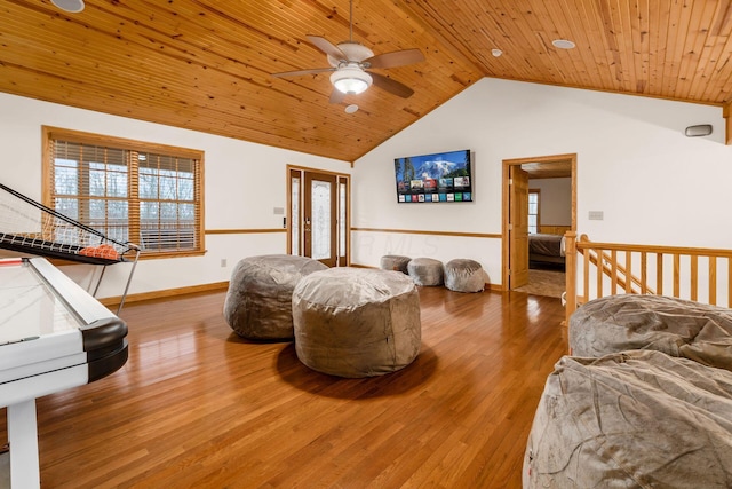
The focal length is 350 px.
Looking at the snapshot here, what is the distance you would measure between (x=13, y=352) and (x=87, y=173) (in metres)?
4.81

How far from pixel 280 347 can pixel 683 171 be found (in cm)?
519

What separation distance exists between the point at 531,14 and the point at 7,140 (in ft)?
18.3

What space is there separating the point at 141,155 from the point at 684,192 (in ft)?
23.5

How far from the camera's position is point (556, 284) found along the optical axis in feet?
20.6

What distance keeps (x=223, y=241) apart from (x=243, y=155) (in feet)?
4.93

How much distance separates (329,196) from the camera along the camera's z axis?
7.62 meters

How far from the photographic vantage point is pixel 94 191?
15.1 feet

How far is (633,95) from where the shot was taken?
15.1ft

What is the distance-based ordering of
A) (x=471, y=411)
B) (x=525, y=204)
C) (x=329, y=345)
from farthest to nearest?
(x=525, y=204) > (x=329, y=345) > (x=471, y=411)

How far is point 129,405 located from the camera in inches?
88.4

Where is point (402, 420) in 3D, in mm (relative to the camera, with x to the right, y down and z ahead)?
(212, 1038, 2088)

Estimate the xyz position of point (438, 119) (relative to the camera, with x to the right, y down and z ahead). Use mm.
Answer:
(1324, -2273, 6461)

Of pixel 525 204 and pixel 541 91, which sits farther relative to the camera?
pixel 525 204

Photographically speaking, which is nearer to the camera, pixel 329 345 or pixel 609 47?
pixel 329 345

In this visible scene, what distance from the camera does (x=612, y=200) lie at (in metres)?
4.86

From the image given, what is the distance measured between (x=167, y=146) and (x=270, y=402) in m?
4.40

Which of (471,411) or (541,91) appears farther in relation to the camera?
(541,91)

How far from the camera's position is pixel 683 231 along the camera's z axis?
14.5ft

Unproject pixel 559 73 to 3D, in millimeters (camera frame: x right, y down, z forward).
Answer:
(2575, -2263, 4707)

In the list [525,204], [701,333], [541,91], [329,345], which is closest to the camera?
[701,333]

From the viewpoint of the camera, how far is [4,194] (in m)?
3.89

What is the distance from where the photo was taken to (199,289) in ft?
18.3
